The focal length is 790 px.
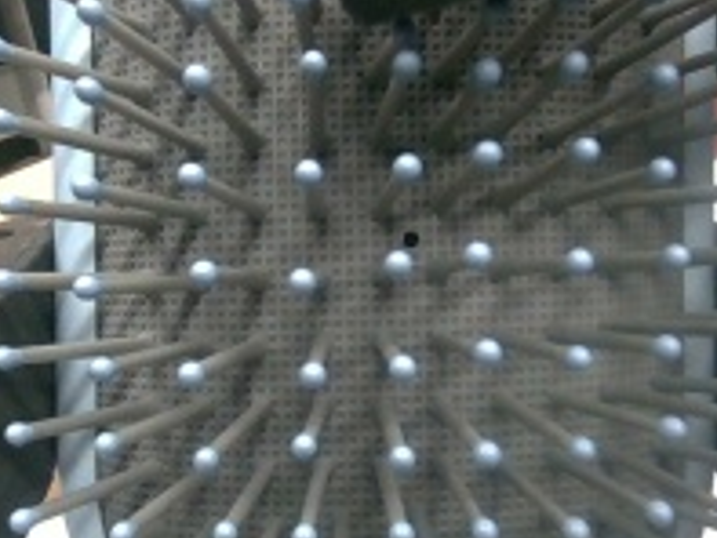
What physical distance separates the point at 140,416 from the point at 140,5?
0.047m

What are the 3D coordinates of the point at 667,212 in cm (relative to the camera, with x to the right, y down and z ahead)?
(3.7, -0.7, 9.5)

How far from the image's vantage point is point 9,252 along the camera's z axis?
0.298ft

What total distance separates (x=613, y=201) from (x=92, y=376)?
0.206 feet

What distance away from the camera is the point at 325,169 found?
91mm

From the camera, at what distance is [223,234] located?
0.300 feet

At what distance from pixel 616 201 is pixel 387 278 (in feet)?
0.093

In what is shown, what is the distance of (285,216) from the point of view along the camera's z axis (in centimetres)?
9.1

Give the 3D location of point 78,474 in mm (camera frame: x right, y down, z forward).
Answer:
(-33, 24, 90)

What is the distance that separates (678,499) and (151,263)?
6.7cm

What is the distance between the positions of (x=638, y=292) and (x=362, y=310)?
0.033 m

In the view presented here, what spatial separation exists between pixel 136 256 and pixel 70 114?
19mm

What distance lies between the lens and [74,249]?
0.293 ft

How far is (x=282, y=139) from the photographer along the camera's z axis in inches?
3.58

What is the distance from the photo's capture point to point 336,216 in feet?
0.300

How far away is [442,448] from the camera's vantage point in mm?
94

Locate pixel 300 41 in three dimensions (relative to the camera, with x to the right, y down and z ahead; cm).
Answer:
(-0.7, -2.5, 8.9)

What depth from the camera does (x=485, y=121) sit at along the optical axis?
93 millimetres
